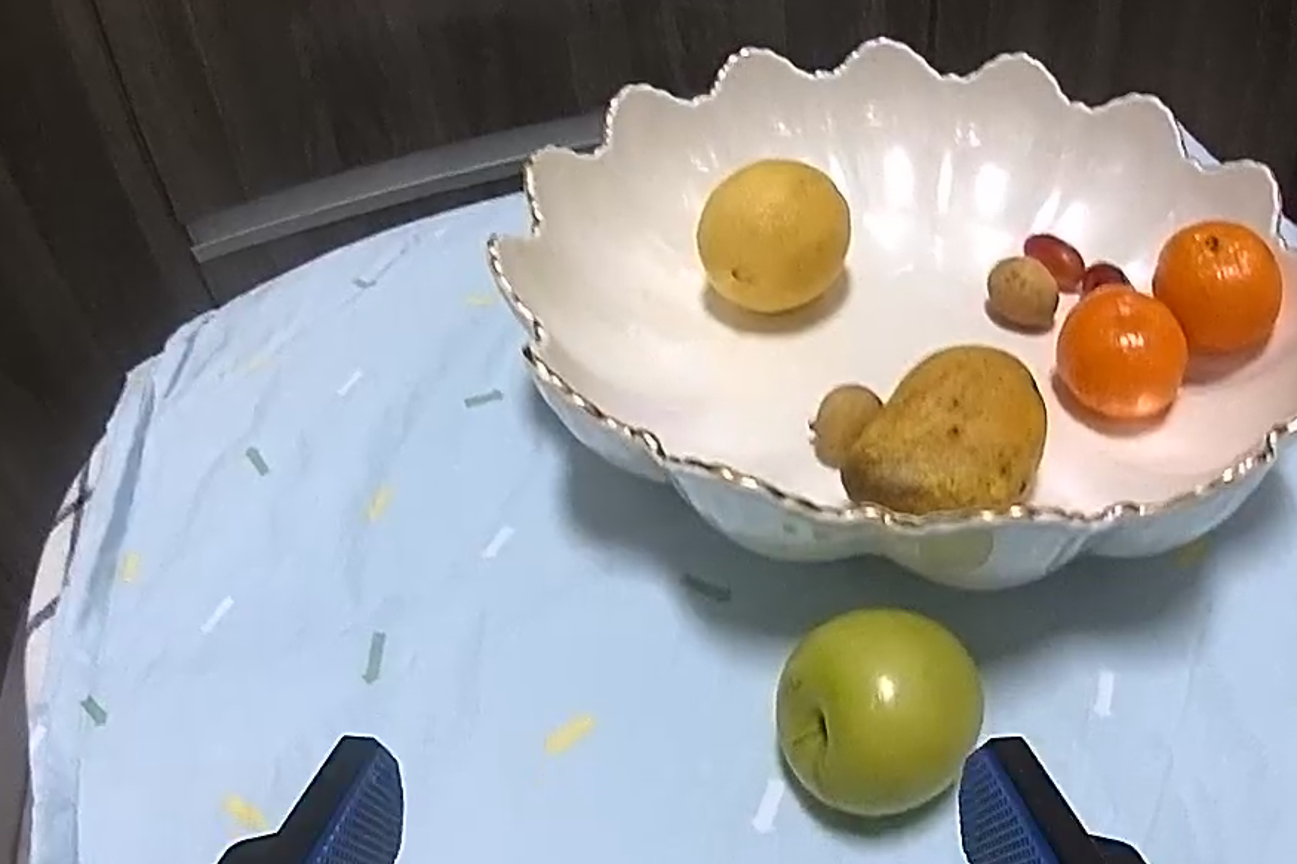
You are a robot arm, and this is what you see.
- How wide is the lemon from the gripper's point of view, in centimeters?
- approximately 5.4 centimetres
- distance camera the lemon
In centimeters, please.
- approximately 29.8 centimetres
